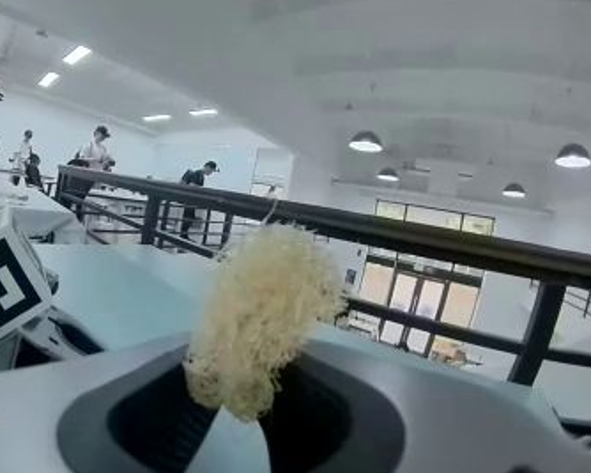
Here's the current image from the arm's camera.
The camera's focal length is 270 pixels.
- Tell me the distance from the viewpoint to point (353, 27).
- Approximately 315.7cm.
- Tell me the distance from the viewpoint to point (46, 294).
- Approximately 13.0cm.
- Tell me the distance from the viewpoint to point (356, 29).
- Approximately 319.1cm.
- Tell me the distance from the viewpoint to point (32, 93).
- Approximately 373.2cm.
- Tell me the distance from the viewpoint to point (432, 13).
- Approximately 261.9cm.
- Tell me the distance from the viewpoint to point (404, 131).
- Approximately 558.7cm.
